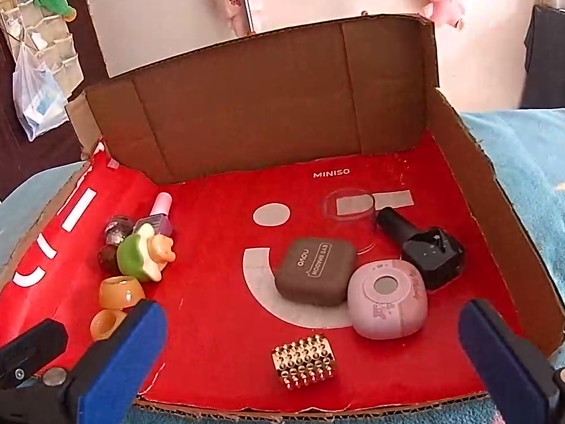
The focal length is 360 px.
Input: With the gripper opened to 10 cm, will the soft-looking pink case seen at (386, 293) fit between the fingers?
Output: Yes.
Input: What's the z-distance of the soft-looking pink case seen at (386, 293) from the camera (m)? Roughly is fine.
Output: Looks like 0.19 m.
